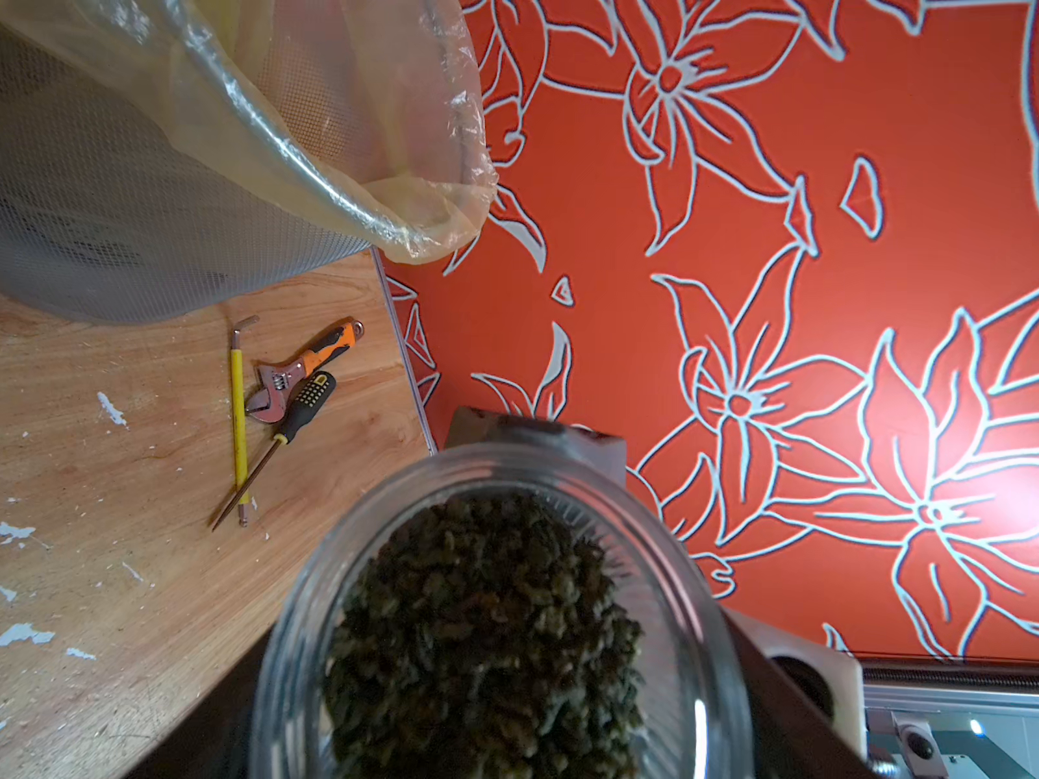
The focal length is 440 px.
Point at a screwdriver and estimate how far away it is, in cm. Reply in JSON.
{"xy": [316, 391], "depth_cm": 48.9}
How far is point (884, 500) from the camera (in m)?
0.556
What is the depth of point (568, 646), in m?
0.065
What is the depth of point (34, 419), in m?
0.298
